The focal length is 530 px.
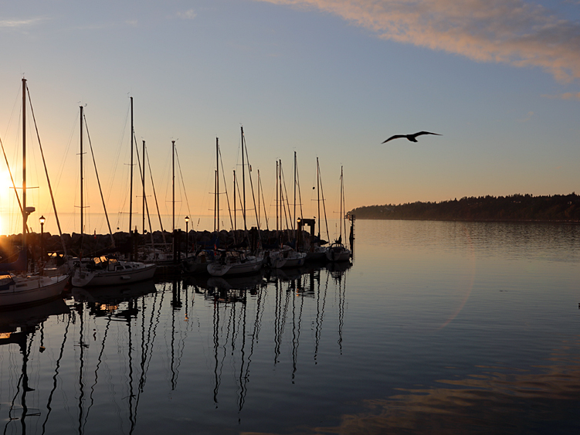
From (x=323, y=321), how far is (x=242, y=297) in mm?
10861

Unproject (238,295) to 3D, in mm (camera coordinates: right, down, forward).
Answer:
(-4007, 6020, 40446)

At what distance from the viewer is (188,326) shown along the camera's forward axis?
28.0 m

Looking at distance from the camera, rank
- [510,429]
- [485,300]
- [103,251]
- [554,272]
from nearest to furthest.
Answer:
[510,429]
[485,300]
[103,251]
[554,272]

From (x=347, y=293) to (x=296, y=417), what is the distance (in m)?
28.4

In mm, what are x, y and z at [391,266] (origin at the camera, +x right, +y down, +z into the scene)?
(12578, 6100, 66933)

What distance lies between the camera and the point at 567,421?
14711 mm

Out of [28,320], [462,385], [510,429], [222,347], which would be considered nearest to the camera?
[510,429]

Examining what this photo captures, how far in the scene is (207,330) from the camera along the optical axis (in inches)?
1061

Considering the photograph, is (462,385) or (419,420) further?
(462,385)

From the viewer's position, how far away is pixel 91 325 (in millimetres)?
27047

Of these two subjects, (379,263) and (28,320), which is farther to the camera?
(379,263)

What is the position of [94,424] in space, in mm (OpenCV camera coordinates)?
(-5213, 5527, 13750)

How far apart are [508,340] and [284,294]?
19.6 m

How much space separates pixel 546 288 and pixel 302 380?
34.3 meters

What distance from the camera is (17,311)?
30.1 meters

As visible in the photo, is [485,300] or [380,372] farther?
[485,300]

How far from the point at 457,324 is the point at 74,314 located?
21535 millimetres

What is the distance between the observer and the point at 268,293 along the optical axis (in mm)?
42007

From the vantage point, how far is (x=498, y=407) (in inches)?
612

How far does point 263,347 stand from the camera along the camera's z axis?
23.3 meters

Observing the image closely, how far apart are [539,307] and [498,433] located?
80.3 ft

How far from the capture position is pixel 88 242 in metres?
74.0
